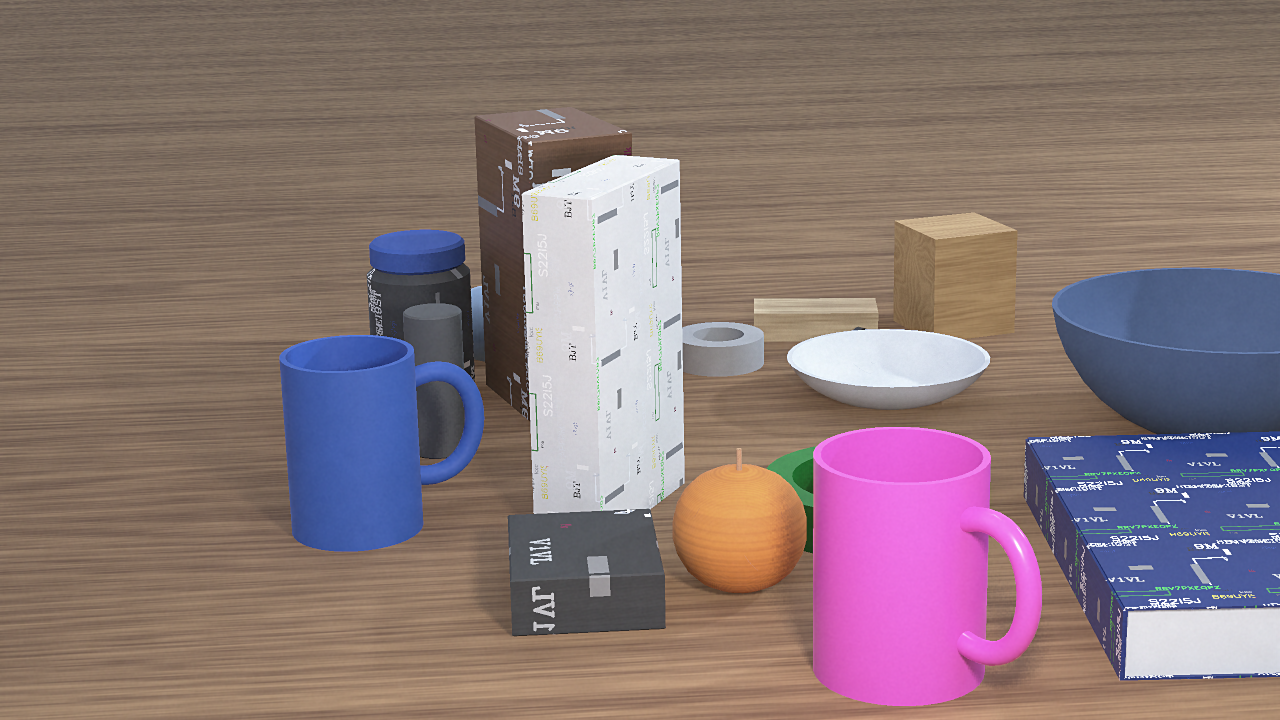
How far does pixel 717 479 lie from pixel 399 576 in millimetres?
163

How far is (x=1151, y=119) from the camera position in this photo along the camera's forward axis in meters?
2.099

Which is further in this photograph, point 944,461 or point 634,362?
point 634,362

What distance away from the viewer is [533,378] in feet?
3.370

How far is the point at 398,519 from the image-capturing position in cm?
104.5

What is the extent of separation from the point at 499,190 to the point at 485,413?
13.2 centimetres

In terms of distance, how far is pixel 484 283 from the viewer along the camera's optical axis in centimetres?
127.2

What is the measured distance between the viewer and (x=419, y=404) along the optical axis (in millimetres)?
1160

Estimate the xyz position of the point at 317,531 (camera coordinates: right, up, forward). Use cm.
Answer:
(-15.9, -8.4, 104.0)

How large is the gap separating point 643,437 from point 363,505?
14.4 centimetres

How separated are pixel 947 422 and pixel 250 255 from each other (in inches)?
25.47

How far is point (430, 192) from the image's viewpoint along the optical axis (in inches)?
72.45

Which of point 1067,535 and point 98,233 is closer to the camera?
point 1067,535

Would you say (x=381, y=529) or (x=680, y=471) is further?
(x=680, y=471)

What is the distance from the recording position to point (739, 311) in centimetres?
144.8

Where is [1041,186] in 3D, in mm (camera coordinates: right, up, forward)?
(344, 148, 1811)

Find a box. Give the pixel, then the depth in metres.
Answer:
[605, 336], 1.015 metres

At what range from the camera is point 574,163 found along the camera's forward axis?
117.8 centimetres
